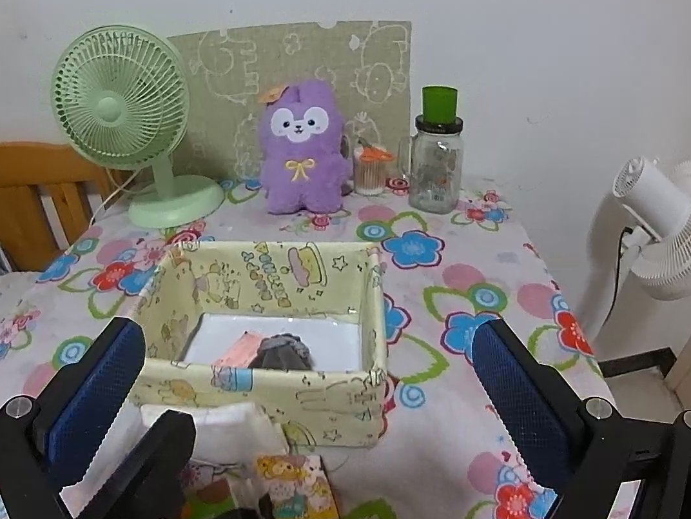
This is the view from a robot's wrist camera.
### After a left-right flip of the picture, where would the green desk fan near column 118, row 82 sit relative to the purple plush toy near column 305, row 172: left or right?
Right.

### If the image were cropped to keep only x < width / 2, would the green desk fan near column 118, row 82 be cut out?
No.

### Picture a shutter sliding down over the image from the top. Which gets covered first: the purple plush toy near column 305, row 172 or the green desk fan near column 118, row 82?
The green desk fan.

